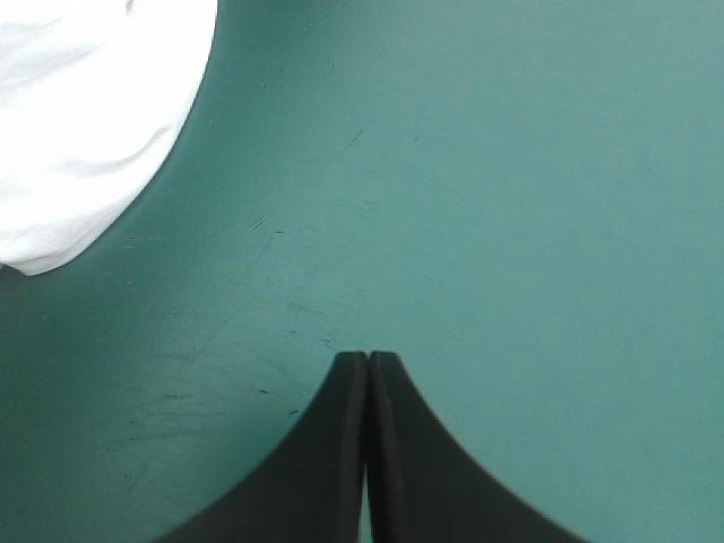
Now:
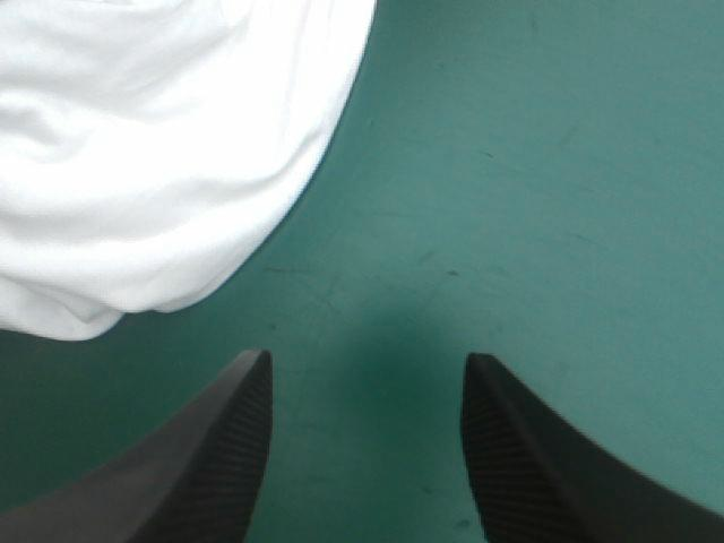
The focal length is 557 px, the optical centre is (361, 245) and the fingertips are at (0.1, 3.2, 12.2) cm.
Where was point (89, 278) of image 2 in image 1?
out of view
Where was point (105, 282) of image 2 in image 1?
out of view
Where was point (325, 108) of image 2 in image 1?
[175, 108]
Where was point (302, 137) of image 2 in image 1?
[156, 129]
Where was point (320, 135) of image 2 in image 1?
[171, 128]
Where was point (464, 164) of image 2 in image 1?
[284, 153]
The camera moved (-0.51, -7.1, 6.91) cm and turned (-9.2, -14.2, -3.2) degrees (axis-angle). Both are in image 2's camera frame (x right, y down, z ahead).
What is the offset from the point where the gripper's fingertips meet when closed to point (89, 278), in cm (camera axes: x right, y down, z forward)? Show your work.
In image 1: out of view, so can't triangulate
Depth by eye ≈ 23.2 cm
Right of the camera = (x − centre x) × depth / focal length = (89 − 361) × 23.2 / 557 = -11.3 cm
Down from the camera = (y − centre y) × depth / focal length = (278 − 245) × 23.2 / 557 = 1.4 cm
From the fingertips = (right, down, depth) − fingertips = (-11.3, 1.4, 23.2) − (0.1, 3.2, 12.2) = (-11.4, -1.8, 11.0) cm
Between the fingers? no
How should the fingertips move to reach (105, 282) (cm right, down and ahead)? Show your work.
In image 1: out of view, so can't triangulate
Depth by eye ≈ 23.5 cm
Right of the camera = (x − centre x) × depth / focal length = (105 − 361) × 23.5 / 557 = -10.8 cm
Down from the camera = (y − centre y) × depth / focal length = (282 − 245) × 23.5 / 557 = 1.6 cm
From the fingertips = (right, down, depth) − fingertips = (-10.8, 1.6, 23.5) − (0.1, 3.2, 12.2) = (-10.9, -1.6, 11.3) cm
Between the fingers? no
